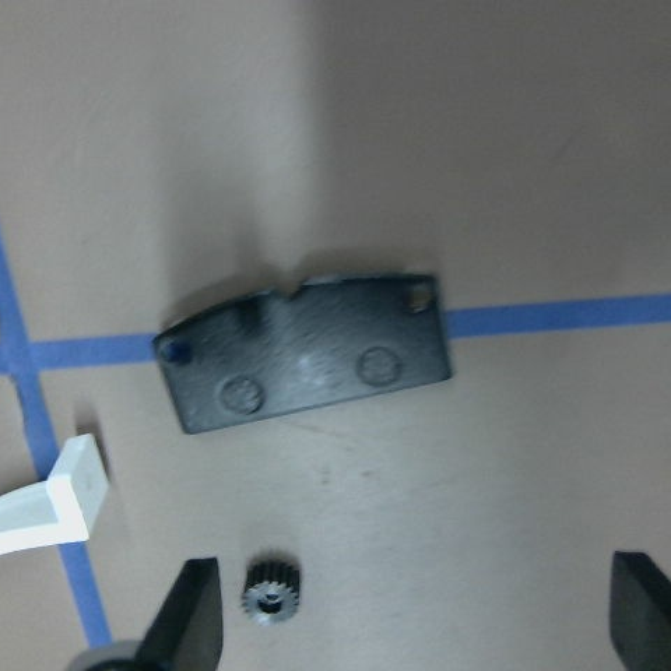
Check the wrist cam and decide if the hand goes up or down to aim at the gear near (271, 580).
down
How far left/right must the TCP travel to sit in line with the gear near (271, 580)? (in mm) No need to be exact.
left 45
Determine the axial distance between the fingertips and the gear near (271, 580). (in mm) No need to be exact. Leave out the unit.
70
